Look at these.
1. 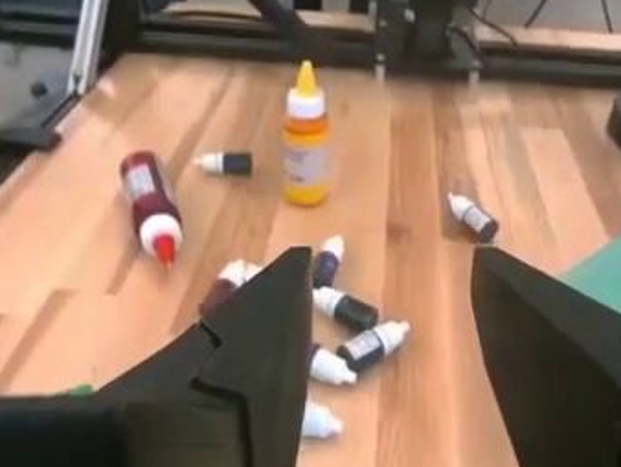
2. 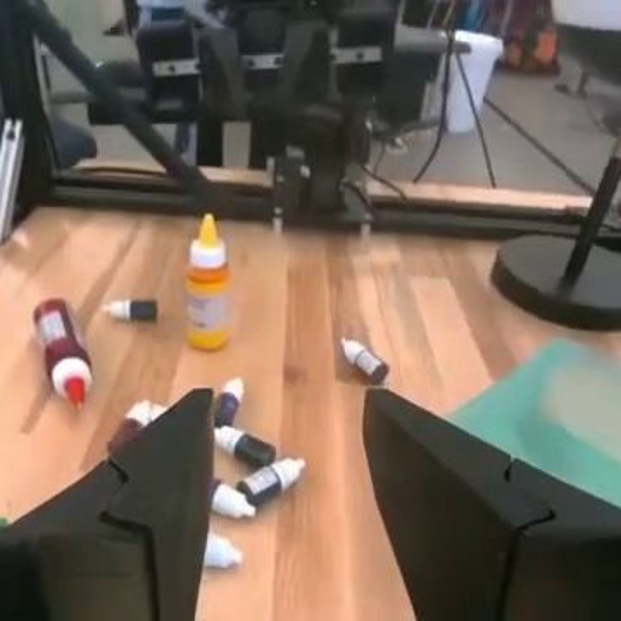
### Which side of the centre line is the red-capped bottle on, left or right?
Left

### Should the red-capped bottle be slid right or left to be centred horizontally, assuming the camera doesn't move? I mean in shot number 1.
Right

